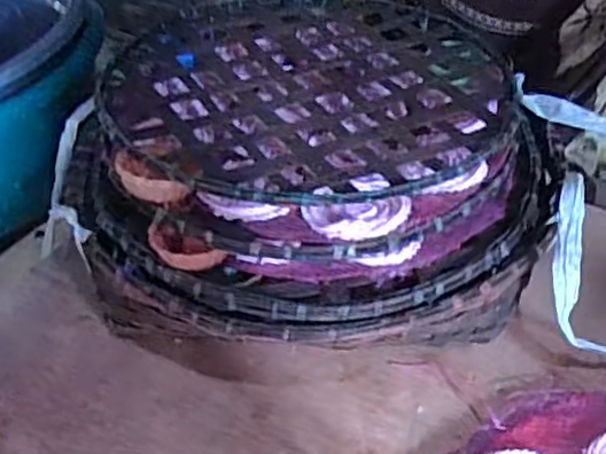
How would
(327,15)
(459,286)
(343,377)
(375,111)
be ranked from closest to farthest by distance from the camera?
(459,286), (343,377), (375,111), (327,15)

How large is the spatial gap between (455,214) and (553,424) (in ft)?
0.580

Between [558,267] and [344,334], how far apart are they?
171mm

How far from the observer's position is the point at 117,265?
55.9cm

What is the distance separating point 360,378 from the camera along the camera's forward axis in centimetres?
57.2

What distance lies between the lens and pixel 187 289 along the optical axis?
0.526 metres

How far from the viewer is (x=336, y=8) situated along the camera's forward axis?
76.4 centimetres

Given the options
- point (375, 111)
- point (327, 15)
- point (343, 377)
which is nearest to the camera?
point (343, 377)

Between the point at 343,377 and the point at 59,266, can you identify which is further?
the point at 59,266

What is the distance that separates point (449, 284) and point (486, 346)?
0.333 ft

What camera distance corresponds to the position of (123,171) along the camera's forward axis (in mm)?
541

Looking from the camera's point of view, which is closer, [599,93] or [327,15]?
[599,93]

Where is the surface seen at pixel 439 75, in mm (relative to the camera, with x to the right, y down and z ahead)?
(127, -143, 647)

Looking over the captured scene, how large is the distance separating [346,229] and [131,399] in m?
0.224

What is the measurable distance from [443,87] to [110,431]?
406 millimetres

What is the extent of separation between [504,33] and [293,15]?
225mm

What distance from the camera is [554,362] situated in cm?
57.4

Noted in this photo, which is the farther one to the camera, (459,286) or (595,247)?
(595,247)

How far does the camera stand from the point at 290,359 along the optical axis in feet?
1.929

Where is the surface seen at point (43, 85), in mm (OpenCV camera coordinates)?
(-263, -145, 762)

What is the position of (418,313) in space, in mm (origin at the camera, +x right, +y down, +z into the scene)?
(86, 65, 514)

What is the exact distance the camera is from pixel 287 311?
0.509m

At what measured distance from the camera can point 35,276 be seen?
26.70 inches
